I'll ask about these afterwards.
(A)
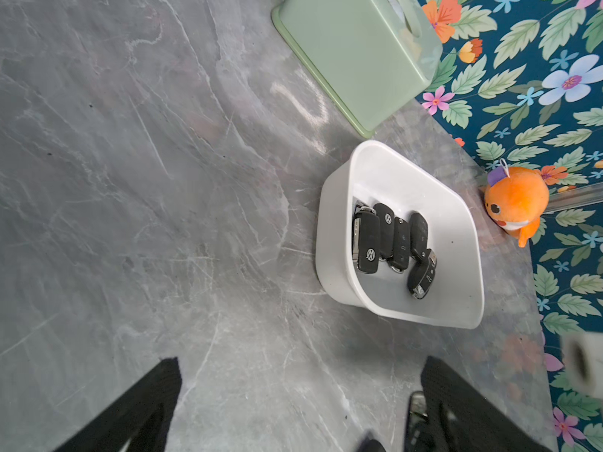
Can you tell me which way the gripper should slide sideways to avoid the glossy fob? left
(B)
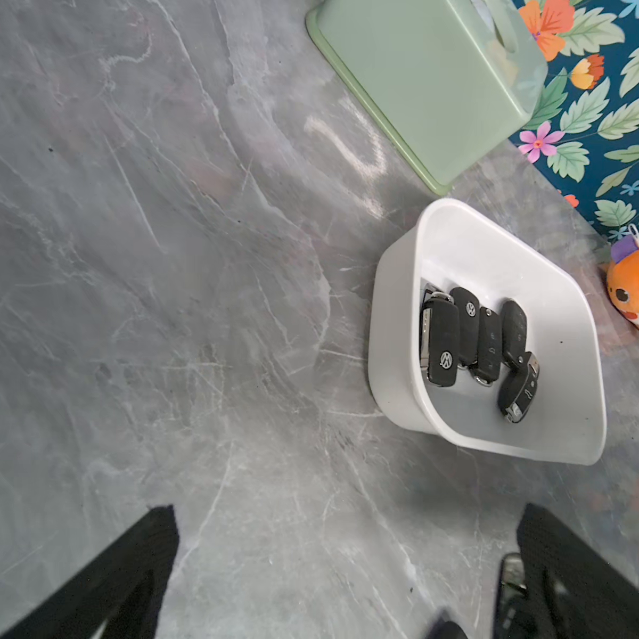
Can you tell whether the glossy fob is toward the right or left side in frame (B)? right
